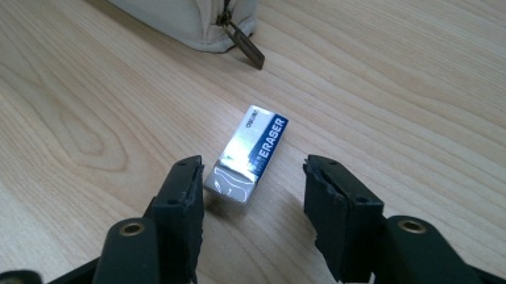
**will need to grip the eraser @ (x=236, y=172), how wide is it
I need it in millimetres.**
14 millimetres

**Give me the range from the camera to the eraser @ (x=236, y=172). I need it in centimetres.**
9.0 centimetres

